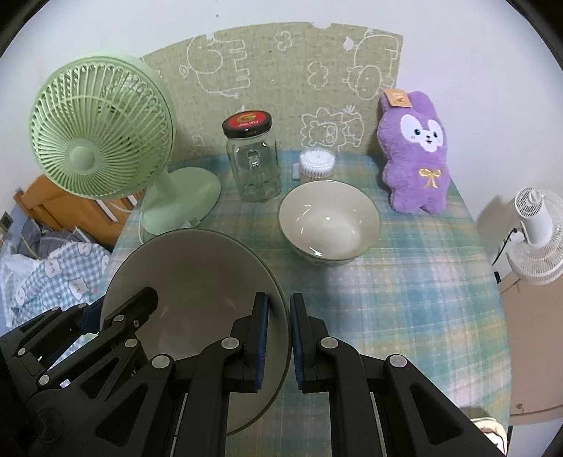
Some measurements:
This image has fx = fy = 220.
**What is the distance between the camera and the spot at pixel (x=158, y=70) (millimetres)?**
That's 294mm.

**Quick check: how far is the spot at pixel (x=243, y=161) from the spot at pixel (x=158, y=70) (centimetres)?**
The distance is about 27.2cm.

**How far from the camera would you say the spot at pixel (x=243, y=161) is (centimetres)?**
The depth is 30.5cm.

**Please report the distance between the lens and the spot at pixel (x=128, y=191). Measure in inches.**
It's roughly 9.7in from the lens.

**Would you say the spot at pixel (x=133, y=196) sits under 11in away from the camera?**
No

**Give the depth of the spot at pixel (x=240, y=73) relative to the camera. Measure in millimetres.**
I'd say 320mm.

